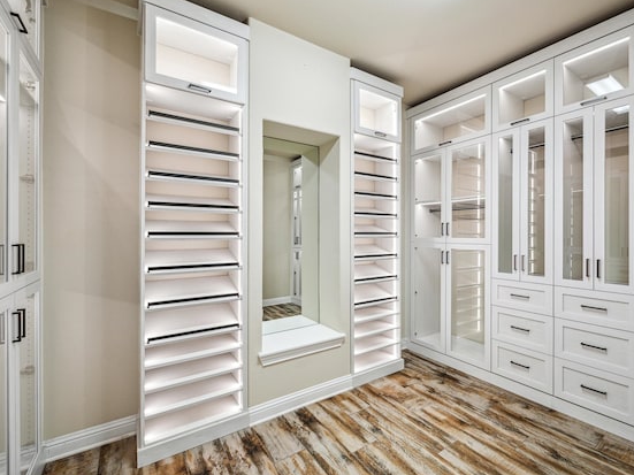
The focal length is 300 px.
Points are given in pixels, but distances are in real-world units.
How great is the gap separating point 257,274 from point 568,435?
99.9 inches

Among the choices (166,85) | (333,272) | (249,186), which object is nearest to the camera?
(166,85)

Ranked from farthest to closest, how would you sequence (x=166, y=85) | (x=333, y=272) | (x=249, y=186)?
1. (x=333, y=272)
2. (x=249, y=186)
3. (x=166, y=85)

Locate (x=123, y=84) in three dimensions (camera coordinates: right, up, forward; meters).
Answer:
(-1.36, 1.08, 2.11)

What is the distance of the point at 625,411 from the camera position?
7.16 feet

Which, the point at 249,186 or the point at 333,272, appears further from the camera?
the point at 333,272

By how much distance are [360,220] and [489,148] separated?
1406 millimetres

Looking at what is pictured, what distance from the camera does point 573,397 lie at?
2430 millimetres

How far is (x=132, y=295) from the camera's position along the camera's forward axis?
2.16m

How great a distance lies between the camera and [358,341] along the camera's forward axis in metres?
3.14

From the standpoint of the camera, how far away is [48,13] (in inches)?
75.2

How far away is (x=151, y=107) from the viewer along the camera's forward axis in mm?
2115

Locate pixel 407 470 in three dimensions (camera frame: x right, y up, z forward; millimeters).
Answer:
(551, -1422, 1875)

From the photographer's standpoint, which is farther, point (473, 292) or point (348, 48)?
point (473, 292)

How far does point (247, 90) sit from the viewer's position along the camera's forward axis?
2223mm

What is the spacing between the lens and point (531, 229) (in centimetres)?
270

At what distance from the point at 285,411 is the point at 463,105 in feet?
11.2

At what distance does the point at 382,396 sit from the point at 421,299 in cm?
138

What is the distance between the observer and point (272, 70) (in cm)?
236

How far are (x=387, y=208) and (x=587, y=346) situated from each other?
6.34 feet

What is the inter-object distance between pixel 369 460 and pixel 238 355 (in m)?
1.11

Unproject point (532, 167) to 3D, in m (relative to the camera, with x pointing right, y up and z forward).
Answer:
(1.88, 0.62, 2.69)

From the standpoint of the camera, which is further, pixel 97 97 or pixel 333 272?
pixel 333 272
